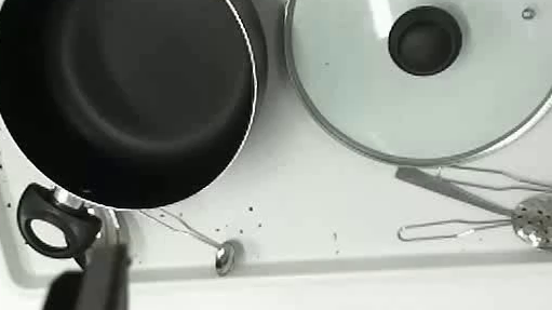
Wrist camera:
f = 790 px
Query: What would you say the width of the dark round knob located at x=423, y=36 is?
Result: 58 millimeters
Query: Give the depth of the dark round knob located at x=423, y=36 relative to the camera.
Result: 643 millimeters
